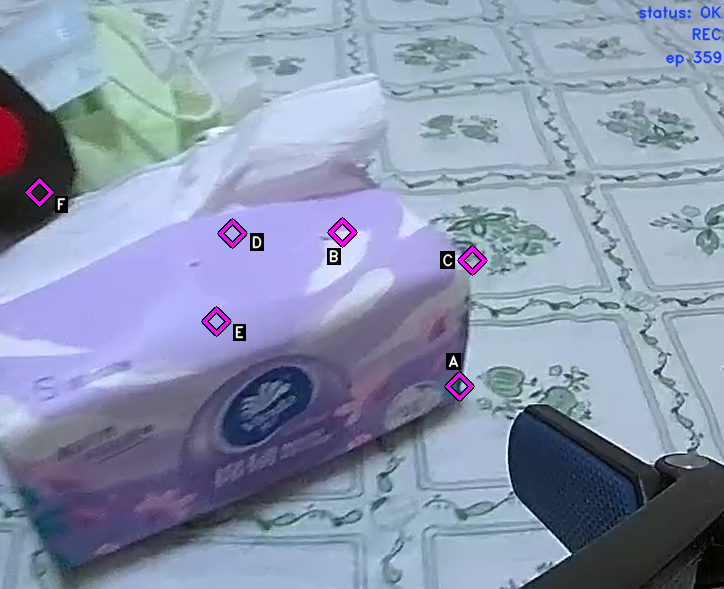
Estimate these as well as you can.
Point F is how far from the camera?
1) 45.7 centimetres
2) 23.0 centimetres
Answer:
2
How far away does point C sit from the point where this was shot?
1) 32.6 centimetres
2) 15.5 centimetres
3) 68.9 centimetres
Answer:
1
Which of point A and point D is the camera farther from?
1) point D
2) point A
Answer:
2
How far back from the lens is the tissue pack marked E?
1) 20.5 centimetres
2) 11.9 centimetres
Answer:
1
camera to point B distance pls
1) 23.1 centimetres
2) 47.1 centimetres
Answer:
1
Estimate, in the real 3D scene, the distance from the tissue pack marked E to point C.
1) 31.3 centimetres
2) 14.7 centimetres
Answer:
2
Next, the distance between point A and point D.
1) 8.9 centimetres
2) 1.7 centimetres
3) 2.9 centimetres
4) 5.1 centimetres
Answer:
1
